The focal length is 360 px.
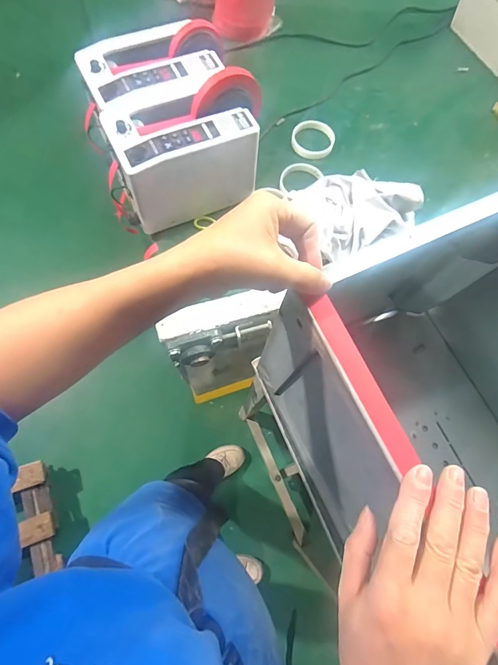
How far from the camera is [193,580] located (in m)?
0.350

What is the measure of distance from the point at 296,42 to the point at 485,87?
44.6 cm

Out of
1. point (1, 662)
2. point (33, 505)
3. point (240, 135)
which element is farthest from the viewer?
point (33, 505)

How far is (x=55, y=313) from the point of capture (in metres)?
0.227

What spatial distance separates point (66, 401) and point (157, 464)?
1.234 ft

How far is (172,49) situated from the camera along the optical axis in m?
0.580

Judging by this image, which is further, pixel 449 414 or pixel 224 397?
pixel 224 397

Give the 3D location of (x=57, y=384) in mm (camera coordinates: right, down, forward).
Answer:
(-136, 37, 254)

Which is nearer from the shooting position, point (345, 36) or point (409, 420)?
point (409, 420)

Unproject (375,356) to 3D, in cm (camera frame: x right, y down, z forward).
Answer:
(20.6, 3.9, 58.1)

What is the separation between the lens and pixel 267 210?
0.228m

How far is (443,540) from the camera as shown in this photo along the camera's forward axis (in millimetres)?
207

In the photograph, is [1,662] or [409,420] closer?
[1,662]

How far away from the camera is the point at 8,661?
0.173 m

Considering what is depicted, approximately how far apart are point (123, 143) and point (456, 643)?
0.621m

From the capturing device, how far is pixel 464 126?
75.8cm

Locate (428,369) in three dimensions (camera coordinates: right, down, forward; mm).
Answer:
(287, 59, 569)

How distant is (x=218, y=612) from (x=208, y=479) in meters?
0.827

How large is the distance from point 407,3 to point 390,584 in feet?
3.825

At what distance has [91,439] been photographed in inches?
48.29

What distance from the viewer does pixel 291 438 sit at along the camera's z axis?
53.0cm

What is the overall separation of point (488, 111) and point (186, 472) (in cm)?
119.2

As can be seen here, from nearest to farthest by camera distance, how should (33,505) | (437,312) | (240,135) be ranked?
(240,135) → (437,312) → (33,505)
